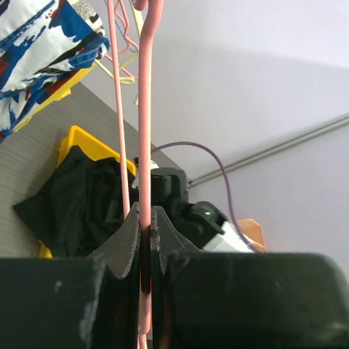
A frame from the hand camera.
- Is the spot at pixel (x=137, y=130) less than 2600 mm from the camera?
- Yes
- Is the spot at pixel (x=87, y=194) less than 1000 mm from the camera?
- Yes
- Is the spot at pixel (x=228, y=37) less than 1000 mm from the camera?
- Yes
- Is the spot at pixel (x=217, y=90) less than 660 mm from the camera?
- No
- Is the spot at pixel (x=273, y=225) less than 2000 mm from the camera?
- Yes
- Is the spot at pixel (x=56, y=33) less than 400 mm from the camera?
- Yes
